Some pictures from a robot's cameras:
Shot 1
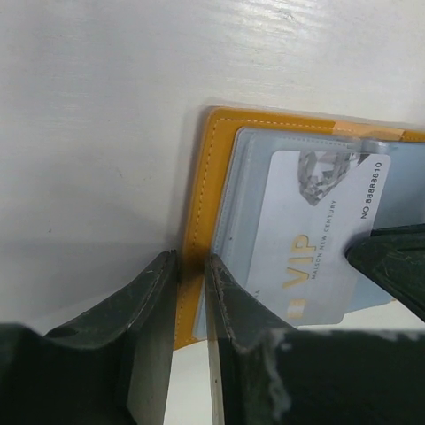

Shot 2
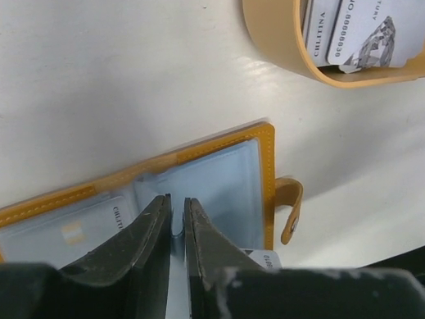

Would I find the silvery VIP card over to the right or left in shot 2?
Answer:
right
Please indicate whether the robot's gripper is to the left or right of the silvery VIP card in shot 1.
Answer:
left
